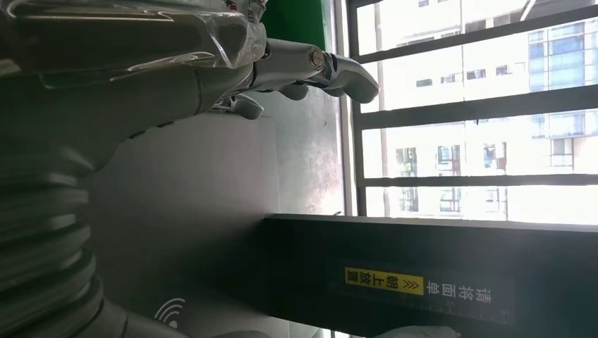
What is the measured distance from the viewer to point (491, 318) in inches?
13.38

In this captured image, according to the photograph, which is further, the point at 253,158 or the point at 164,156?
the point at 253,158

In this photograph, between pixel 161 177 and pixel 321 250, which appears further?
pixel 321 250

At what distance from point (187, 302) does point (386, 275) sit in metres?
0.248

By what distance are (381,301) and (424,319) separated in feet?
0.180

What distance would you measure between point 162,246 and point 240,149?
190mm

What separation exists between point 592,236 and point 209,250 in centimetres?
41.2

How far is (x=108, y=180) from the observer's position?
0.268 m

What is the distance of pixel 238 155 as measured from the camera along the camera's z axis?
0.455 meters

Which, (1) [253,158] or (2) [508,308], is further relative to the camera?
(1) [253,158]

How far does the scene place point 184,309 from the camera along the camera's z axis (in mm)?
346

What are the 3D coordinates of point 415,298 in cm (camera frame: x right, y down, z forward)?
(14.5, 15.9, 38.1)

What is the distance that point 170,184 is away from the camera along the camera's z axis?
0.333m

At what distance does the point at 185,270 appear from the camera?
35.0 cm

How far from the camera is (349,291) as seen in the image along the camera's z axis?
16.78 inches

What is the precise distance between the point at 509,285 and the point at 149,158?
0.407 metres

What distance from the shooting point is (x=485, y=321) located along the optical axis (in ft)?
1.126

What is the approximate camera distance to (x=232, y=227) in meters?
0.435

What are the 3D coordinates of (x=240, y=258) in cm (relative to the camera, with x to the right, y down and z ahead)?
(-8.5, 12.7, 44.7)

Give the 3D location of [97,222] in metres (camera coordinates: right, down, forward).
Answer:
(-0.171, 0.044, 0.258)

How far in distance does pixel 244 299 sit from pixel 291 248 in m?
0.102
